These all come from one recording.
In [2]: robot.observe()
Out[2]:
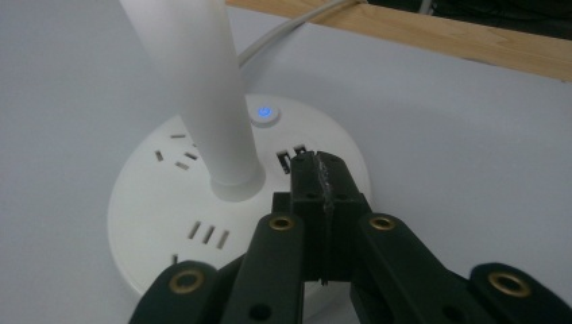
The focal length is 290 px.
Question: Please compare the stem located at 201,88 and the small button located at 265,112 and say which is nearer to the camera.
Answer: The stem.

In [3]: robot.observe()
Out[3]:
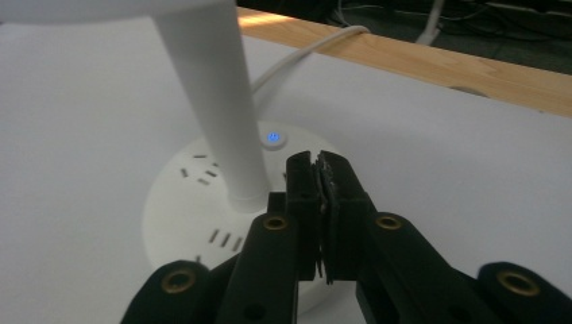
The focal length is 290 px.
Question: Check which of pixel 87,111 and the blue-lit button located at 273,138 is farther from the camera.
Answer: Pixel 87,111.

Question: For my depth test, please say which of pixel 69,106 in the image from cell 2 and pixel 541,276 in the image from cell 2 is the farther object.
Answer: Pixel 69,106 in the image from cell 2.

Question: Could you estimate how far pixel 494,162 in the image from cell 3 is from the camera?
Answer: Approximately 0.20 m.

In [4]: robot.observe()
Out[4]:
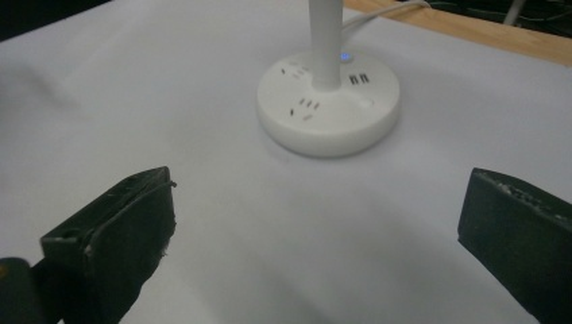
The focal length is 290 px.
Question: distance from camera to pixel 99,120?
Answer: Approximately 0.28 m.

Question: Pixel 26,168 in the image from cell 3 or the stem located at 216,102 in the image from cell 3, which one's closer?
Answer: The stem located at 216,102 in the image from cell 3.

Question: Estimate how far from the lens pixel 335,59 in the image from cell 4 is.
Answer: Approximately 0.21 m.

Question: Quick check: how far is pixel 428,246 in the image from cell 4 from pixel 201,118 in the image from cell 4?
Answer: Approximately 0.21 m.

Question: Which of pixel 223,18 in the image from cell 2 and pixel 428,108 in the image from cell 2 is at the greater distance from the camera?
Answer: Pixel 428,108 in the image from cell 2.

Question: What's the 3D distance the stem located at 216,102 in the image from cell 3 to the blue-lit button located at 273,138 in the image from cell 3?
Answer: Approximately 0.08 m.

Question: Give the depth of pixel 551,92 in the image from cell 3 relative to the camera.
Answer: Approximately 0.27 m.

